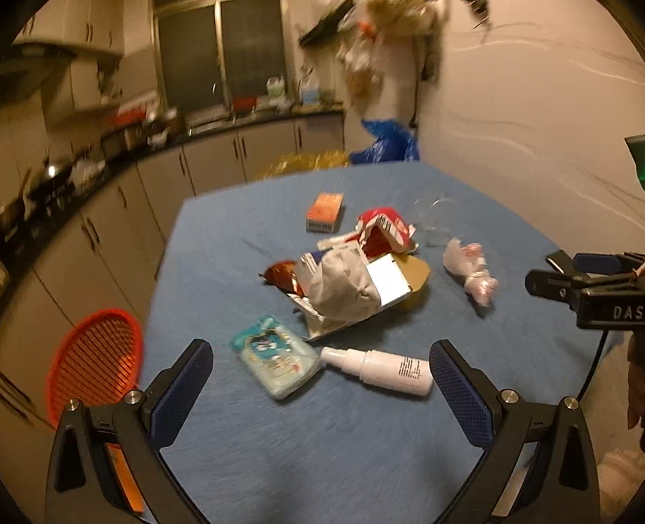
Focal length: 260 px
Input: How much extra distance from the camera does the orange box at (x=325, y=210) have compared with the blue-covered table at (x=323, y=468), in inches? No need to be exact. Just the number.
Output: 11
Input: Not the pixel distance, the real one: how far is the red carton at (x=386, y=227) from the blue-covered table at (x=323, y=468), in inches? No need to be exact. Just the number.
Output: 10
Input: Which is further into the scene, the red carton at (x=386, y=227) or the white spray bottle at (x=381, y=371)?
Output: red carton
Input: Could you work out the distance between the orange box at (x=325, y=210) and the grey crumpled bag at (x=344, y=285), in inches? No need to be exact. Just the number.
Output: 9
